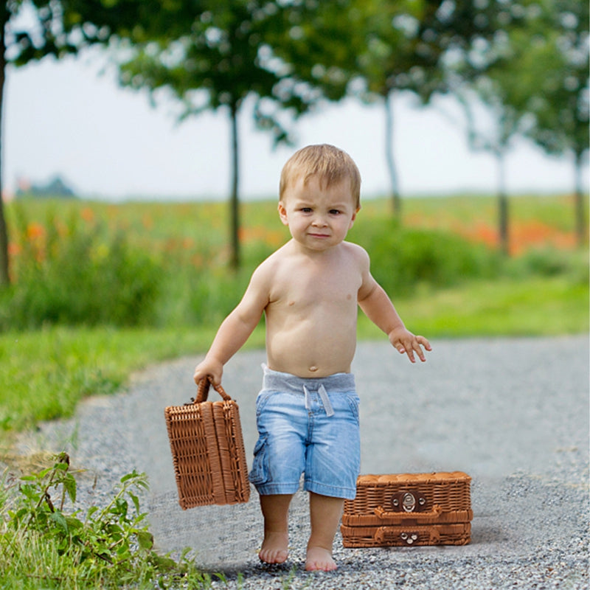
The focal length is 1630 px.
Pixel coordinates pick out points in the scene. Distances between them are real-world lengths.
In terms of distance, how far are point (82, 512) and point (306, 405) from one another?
1281mm

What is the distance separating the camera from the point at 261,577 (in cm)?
496

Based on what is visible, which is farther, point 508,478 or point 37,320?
point 37,320

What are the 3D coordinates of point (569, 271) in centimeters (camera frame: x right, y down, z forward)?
(454, -40, 2698)

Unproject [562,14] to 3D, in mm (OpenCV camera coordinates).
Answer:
(4858, -5100, 29656)

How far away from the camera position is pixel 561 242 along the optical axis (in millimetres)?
32500

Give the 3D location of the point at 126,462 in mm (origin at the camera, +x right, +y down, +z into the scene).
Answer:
(-784, 781, 7594)

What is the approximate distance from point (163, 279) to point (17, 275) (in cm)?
157

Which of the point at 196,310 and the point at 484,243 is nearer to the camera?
the point at 196,310

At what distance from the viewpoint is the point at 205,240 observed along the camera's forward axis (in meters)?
19.2

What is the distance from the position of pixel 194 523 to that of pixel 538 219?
30894mm

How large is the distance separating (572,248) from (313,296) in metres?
25.7

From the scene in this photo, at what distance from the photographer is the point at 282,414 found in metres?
5.22

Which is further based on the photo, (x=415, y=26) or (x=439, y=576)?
(x=415, y=26)

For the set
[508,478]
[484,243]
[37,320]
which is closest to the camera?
[508,478]

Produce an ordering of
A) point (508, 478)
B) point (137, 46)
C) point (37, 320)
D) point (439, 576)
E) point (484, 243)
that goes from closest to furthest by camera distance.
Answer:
point (439, 576)
point (508, 478)
point (37, 320)
point (137, 46)
point (484, 243)

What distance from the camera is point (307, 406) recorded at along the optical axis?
205 inches

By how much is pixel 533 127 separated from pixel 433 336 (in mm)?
15520

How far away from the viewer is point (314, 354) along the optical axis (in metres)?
5.23

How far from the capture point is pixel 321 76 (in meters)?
19.4

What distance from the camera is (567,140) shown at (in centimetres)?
2967

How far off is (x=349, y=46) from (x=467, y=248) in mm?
7372

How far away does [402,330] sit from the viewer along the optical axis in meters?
5.71
